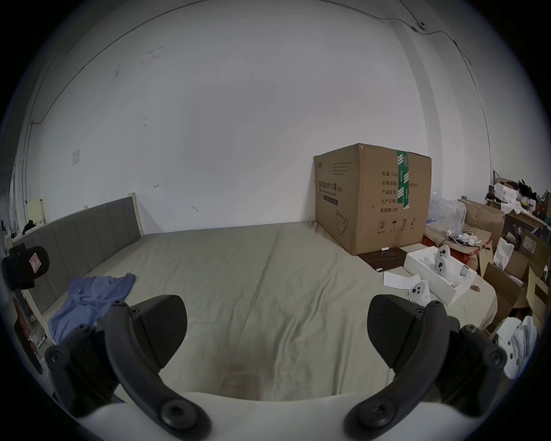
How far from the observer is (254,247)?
84.0 centimetres

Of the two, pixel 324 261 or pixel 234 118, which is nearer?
pixel 324 261

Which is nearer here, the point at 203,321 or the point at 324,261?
the point at 203,321

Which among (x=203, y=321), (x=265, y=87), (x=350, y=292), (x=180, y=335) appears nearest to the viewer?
(x=180, y=335)

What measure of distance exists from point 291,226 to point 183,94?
1.358 metres

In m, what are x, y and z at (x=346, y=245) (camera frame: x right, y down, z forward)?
(0.354, 0.121, 0.754)

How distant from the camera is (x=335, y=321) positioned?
14.10 inches

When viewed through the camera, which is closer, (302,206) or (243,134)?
(243,134)

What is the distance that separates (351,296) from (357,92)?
1.491m

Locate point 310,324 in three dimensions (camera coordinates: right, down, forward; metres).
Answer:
(0.091, 0.268, 0.361)

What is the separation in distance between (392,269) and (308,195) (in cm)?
83.1

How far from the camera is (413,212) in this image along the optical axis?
65.4 centimetres

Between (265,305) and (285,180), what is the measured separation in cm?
92.6

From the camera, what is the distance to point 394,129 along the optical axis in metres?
1.088

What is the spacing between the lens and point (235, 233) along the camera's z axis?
3.528 ft

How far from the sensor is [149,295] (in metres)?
0.443

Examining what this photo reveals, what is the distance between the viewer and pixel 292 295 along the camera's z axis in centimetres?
47.9

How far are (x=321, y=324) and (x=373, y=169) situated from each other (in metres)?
0.615

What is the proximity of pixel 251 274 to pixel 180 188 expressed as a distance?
3.082 feet

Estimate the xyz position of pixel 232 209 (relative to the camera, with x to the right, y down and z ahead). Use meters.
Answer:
(-0.320, -0.085, 1.197)

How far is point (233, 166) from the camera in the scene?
1.114m

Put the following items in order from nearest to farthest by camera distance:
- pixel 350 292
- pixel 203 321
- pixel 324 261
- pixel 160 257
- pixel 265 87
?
pixel 203 321 → pixel 350 292 → pixel 324 261 → pixel 160 257 → pixel 265 87

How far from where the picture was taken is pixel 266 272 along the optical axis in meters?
0.611
